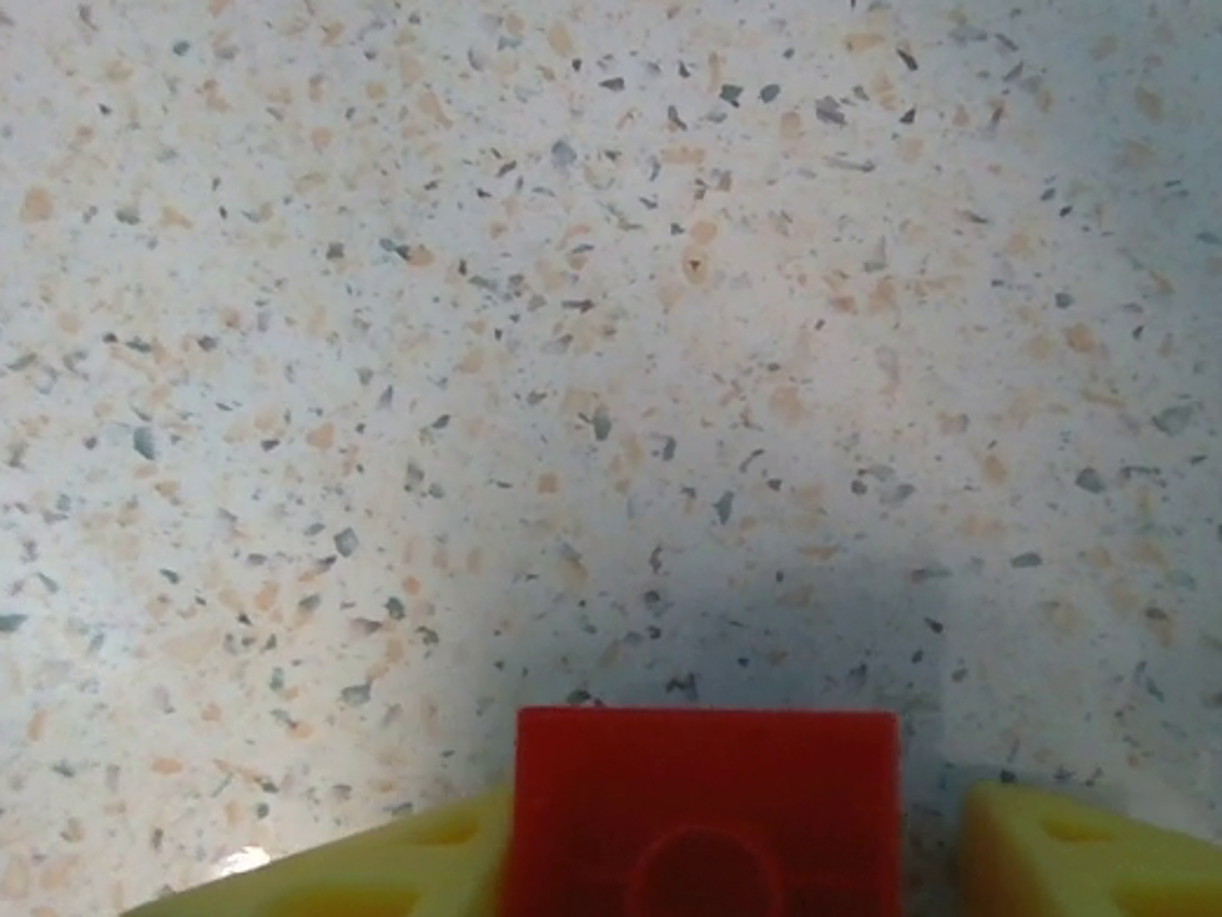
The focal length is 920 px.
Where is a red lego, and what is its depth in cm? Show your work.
Location: (704, 866)
Edge pixels: (505, 874), (899, 874)
Size in pixels = 899 - 505 = 394 px
Physical size: about 3.2 cm
Distance from the camera = focal length * physical size / size in pixels = 920 * 3.2 / 394 = 7.5 cm
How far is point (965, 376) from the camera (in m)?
0.103
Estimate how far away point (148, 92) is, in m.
0.117
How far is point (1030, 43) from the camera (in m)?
0.110
